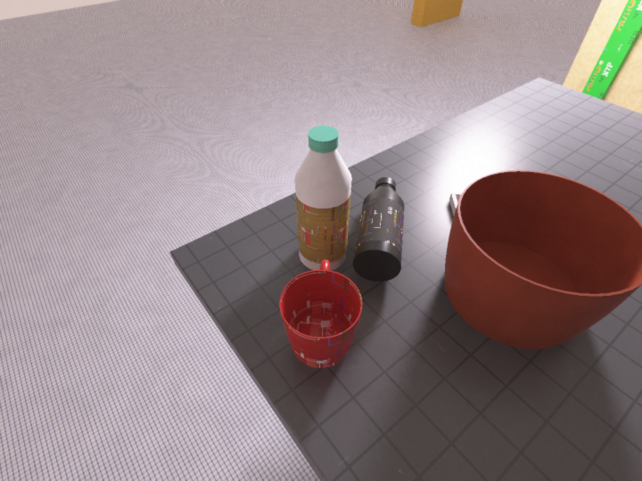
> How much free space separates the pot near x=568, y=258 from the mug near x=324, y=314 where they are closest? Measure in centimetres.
11 cm
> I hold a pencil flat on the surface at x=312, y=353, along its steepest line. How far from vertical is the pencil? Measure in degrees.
6°
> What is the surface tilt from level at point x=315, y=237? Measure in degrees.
90°
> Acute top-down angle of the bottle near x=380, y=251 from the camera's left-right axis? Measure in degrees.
79°
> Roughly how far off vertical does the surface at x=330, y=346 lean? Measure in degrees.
5°
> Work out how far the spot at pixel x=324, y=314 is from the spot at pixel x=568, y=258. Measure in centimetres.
30 cm
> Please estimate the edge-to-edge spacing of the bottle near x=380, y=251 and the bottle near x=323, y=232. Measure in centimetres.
1 cm
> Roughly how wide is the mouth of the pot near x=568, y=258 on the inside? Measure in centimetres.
17 cm
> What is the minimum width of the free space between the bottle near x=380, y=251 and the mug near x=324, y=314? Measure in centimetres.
3 cm
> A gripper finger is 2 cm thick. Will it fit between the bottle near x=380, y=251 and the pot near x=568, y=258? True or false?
true
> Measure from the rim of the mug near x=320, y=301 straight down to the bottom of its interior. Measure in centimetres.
7 cm
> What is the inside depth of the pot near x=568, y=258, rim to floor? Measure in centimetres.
11 cm
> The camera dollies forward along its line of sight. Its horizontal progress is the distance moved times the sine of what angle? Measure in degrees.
44°
